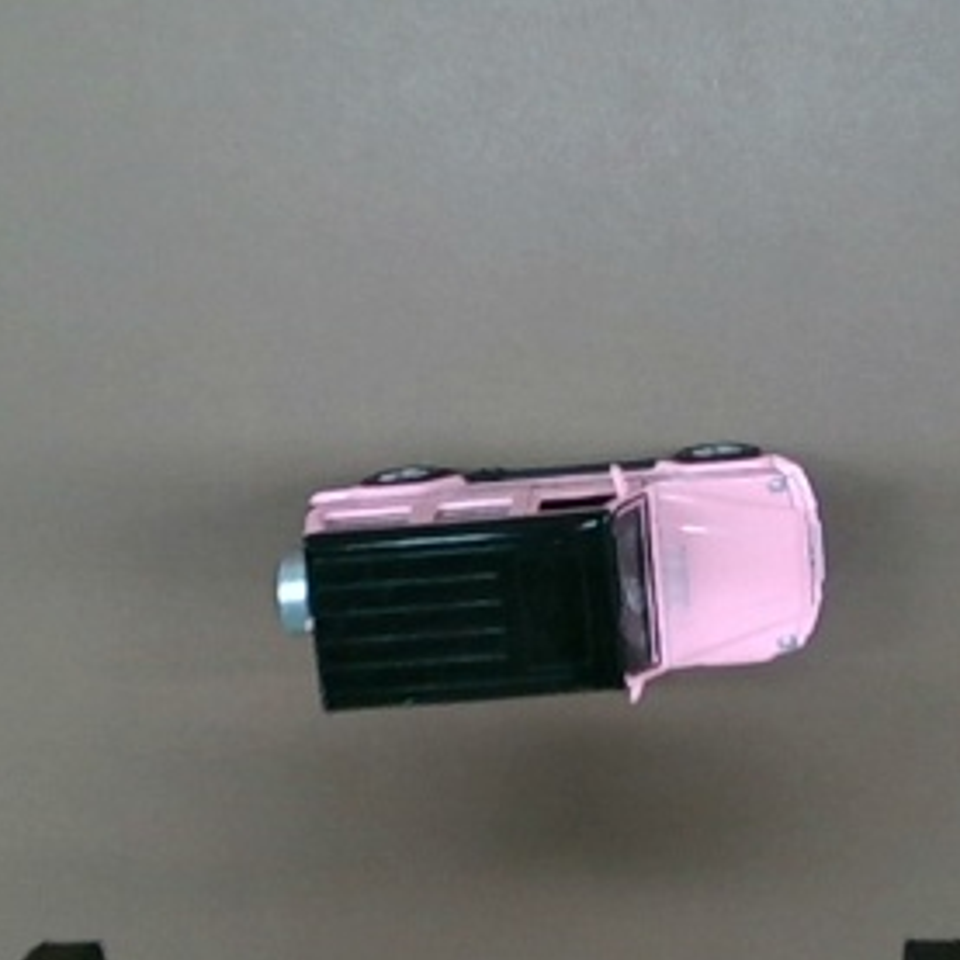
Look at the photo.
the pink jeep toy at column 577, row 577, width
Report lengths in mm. 56
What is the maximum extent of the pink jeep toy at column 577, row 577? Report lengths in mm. 131
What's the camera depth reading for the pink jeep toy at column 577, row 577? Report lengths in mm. 308
